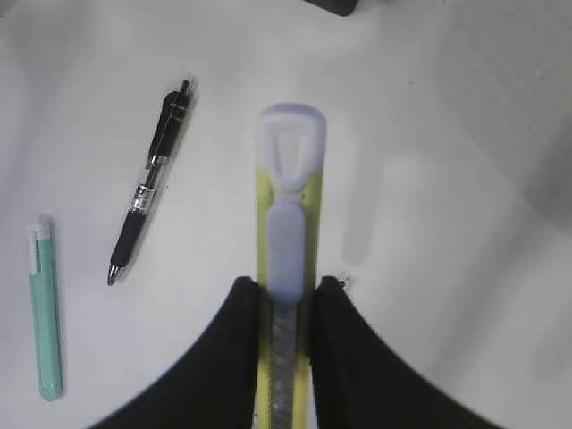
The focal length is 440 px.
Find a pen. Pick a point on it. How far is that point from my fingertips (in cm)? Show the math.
Where the fingertips would meet: at (283, 289), depth ≈ 12.1 cm
Pen: at (177, 100), depth ≈ 28.4 cm
Ahead = object depth − fingertip depth = 28.4 − 12.1 = 16.3 cm
Right of the fingertips ≈ -7.0 cm
Down from the fingertips ≈ -8.8 cm
Distance = √(ahead² + right² + down²) = √(16.3² + (-7.0)² + (-8.8)²) = 19.8 cm
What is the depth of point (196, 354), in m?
0.080
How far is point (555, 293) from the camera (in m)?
0.222
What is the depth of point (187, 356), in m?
0.080
